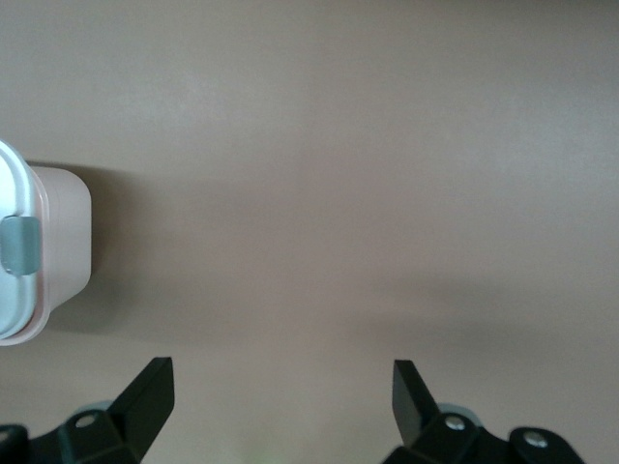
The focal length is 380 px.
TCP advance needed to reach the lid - 24.8 centimetres.
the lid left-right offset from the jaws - 30.4 centimetres to the left.
